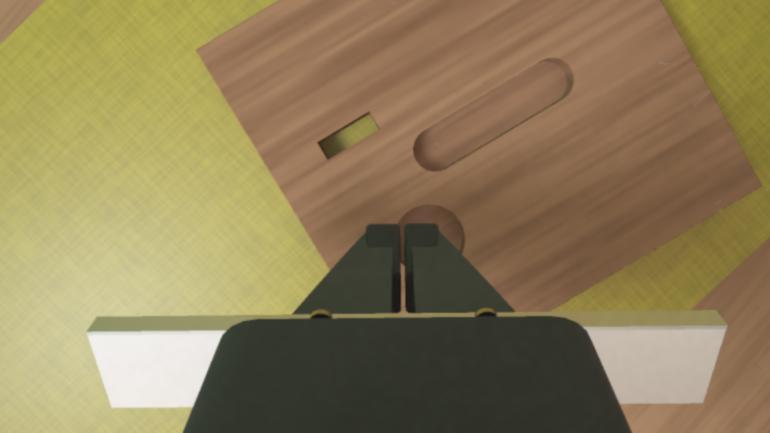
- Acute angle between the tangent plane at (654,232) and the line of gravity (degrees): 90°
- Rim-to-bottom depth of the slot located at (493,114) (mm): 7 mm
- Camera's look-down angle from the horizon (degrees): 85°
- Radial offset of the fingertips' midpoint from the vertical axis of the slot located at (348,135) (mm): 37 mm
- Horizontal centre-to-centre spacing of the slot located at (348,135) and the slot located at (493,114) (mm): 51 mm
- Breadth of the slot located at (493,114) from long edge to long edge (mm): 15 mm
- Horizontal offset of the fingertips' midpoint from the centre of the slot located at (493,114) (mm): 52 mm
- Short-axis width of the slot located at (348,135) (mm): 7 mm
